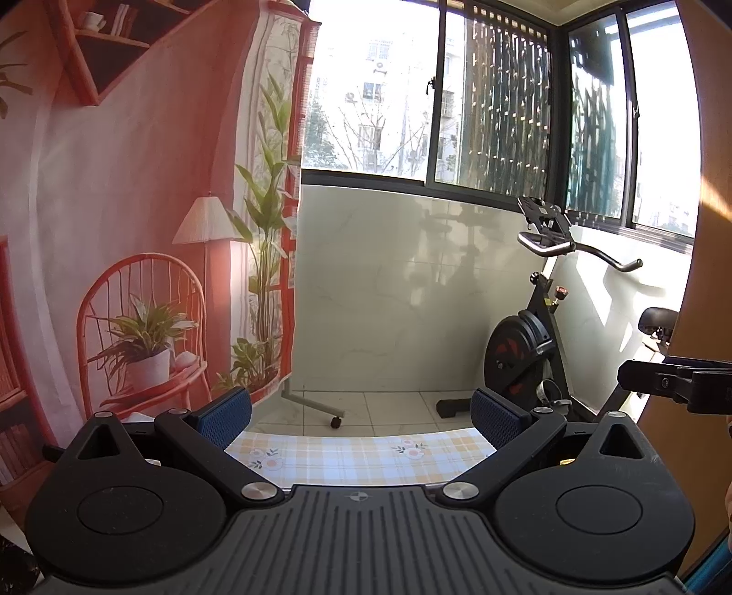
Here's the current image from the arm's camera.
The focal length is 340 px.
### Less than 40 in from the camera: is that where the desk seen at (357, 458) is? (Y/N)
Y

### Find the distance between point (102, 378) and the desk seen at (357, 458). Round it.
58 cm

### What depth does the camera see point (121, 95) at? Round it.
47 cm

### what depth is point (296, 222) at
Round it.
125 cm

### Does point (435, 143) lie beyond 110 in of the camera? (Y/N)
N

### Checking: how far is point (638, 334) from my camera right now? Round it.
96 cm

